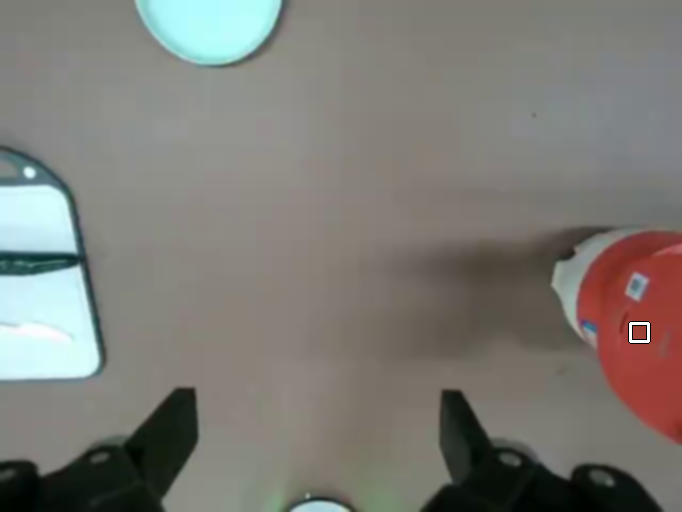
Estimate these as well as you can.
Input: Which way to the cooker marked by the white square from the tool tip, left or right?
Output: The answer is right.
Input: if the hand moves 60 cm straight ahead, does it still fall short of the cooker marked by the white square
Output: No.
